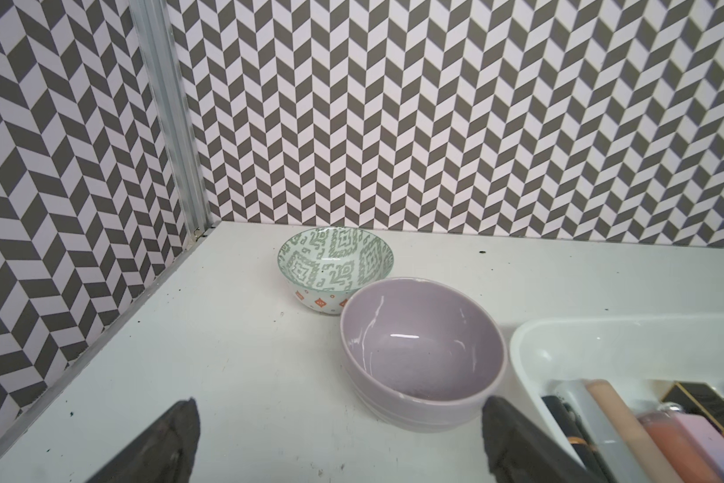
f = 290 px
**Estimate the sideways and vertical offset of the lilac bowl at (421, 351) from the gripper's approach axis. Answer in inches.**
It's 3.4 in to the right and 4.8 in down in the gripper's frame.

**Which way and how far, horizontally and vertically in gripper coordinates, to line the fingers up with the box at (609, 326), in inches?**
To line the gripper up with the box at (609, 326) in its own frame, it should move 8.4 in to the right and 2.6 in down.

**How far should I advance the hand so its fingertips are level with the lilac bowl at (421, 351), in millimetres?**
Estimated 136 mm.

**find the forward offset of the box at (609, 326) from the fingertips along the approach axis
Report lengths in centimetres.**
10.8 cm from the fingertips.

